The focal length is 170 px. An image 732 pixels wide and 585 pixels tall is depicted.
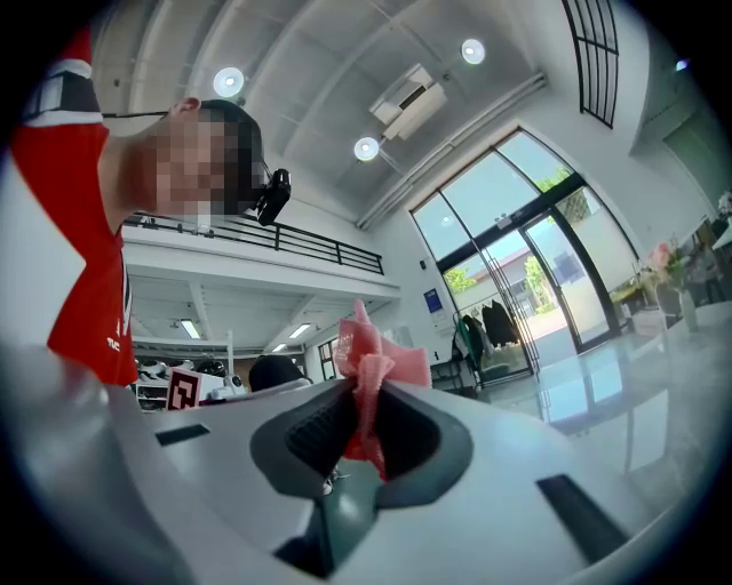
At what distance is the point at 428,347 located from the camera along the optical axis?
11.167 ft

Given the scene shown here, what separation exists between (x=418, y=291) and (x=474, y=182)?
116.70 inches

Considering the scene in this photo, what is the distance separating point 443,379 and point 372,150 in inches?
195.52

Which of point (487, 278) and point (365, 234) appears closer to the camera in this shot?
point (487, 278)

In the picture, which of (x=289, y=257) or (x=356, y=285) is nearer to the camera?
(x=289, y=257)

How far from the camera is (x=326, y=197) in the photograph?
14.429 ft

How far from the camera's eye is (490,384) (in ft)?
8.647

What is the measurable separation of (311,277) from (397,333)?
2181 millimetres

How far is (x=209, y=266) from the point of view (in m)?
1.690

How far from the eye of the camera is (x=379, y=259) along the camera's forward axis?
181.61 inches

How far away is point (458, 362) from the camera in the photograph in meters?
2.862

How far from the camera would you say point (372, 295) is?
349.2 cm

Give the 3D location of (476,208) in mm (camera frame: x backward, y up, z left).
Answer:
(-3224, 1893, -2385)

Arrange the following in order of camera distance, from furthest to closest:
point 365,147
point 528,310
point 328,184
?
point 328,184 → point 365,147 → point 528,310

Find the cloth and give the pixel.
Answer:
(371, 363)

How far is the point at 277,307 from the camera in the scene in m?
3.534

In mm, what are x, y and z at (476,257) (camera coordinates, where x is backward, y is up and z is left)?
(-3168, 747, -2215)

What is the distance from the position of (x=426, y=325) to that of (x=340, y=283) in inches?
77.73
